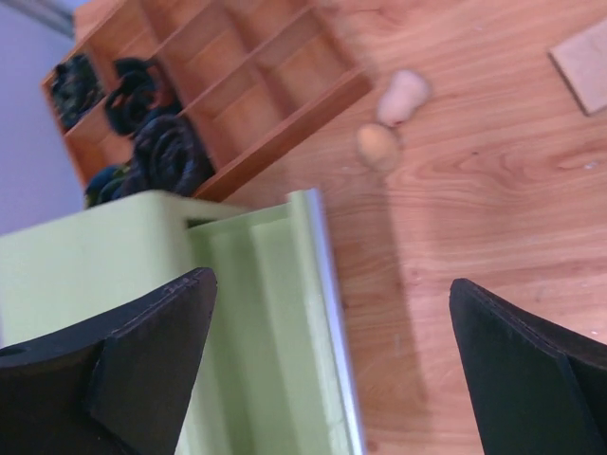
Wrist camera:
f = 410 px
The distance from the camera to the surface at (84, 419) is 7.6 centimetres.
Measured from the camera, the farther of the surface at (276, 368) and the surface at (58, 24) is the surface at (58, 24).
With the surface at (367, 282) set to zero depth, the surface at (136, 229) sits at -11.5 centimetres.
